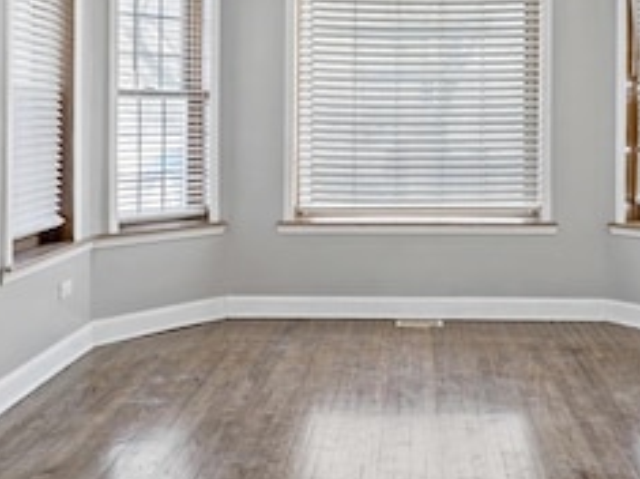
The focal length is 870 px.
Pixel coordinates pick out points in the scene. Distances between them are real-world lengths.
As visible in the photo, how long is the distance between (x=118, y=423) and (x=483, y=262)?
248cm

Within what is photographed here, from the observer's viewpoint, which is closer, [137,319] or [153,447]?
[153,447]

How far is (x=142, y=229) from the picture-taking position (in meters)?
5.23

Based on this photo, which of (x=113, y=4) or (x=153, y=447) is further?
(x=113, y=4)

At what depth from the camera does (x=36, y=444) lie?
3.73 m

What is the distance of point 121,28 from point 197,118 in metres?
0.72

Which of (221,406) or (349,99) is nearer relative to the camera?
(221,406)

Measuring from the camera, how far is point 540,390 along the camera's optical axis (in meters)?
4.14

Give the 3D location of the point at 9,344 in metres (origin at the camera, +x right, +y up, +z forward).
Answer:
(-1.37, -0.44, 4.20)

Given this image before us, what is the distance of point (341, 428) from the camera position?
12.4 feet

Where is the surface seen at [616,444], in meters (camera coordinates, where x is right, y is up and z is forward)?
(1.18, -0.80, 3.47)

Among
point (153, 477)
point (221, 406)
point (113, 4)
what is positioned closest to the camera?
point (153, 477)

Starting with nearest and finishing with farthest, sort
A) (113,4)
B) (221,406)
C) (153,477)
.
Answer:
(153,477)
(221,406)
(113,4)

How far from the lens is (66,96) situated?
15.4ft

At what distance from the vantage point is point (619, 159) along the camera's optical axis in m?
5.20

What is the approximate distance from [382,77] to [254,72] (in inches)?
31.3

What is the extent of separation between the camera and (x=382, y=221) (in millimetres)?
5515

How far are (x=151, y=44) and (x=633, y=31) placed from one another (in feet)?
9.52

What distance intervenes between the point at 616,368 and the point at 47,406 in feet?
8.89

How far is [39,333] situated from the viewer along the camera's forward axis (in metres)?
4.50

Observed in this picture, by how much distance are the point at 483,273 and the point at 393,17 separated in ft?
5.59

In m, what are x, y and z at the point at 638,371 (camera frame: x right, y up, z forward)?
(1.61, -0.66, 4.38)

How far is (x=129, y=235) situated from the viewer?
515cm
